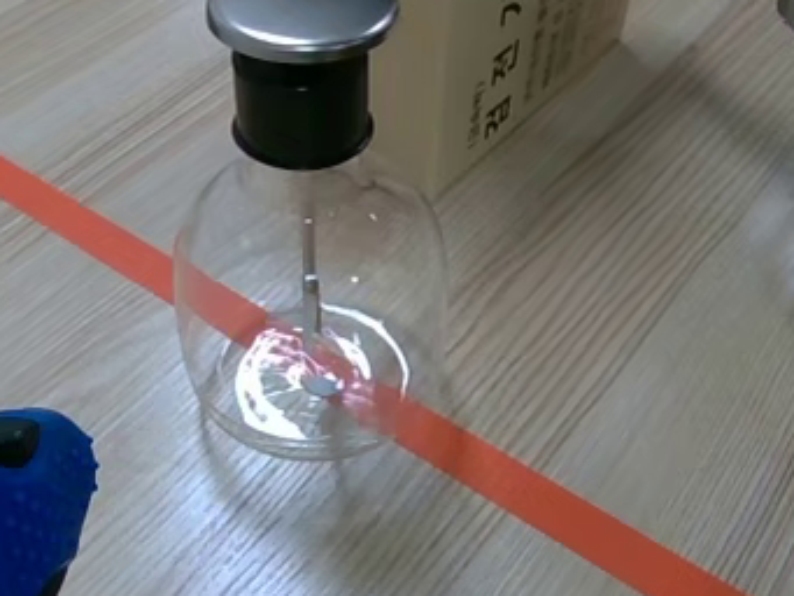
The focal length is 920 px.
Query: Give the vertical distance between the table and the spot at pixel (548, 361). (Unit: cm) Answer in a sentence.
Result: It's 0.0 centimetres up.
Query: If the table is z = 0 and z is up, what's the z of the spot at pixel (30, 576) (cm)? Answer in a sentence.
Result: It's 18.7 centimetres up.
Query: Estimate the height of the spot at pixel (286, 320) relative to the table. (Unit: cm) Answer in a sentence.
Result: It's 6.7 centimetres up.
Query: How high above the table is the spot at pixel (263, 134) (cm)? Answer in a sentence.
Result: Its height is 12.2 centimetres.
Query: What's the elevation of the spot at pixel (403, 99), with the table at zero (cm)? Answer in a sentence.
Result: It's 4.6 centimetres up.
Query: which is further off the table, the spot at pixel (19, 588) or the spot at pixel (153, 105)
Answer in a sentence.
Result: The spot at pixel (19, 588) is higher.
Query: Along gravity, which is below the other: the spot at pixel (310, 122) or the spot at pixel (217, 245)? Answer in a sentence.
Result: It's the spot at pixel (217, 245).
